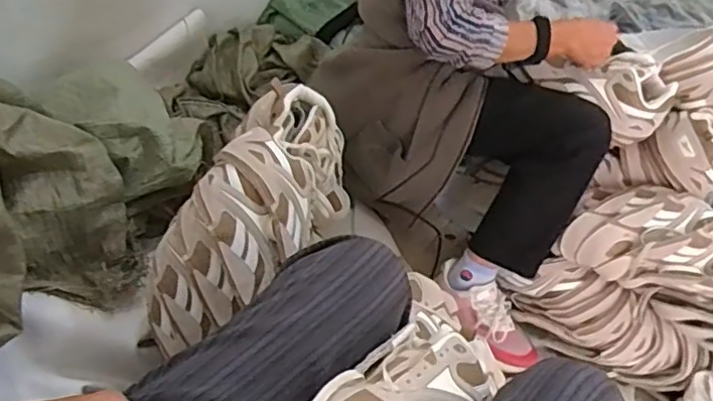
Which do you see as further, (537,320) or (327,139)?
(537,320)

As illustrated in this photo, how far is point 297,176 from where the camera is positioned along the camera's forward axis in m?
0.767

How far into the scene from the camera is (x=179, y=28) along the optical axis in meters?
1.139

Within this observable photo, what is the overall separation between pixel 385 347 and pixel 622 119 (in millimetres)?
599

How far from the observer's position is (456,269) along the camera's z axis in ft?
3.538

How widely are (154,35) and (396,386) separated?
2.819ft

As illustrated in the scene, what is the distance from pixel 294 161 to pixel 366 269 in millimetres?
224

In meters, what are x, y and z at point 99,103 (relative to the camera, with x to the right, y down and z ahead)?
(-0.366, -0.138, 0.874)

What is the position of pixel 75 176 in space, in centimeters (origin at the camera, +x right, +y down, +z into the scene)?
(-35.4, -3.0, 77.4)

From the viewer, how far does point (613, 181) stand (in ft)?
3.442

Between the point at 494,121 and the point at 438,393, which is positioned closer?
the point at 438,393

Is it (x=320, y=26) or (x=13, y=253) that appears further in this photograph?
(x=320, y=26)

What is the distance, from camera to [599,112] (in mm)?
956

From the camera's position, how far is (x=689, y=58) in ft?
3.289

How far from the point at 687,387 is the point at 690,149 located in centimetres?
38.7

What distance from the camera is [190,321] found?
722 millimetres

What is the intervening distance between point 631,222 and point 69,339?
82.1 centimetres

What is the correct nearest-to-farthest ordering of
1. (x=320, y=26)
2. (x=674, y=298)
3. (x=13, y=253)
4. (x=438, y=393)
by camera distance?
1. (x=438, y=393)
2. (x=13, y=253)
3. (x=674, y=298)
4. (x=320, y=26)

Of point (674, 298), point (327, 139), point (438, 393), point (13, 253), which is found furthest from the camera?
point (674, 298)

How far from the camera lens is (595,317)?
39.38 inches

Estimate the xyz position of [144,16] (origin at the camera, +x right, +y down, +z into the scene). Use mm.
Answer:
(-374, -324, 1085)

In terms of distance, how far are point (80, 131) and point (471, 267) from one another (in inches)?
25.66

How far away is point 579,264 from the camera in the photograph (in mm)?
1015
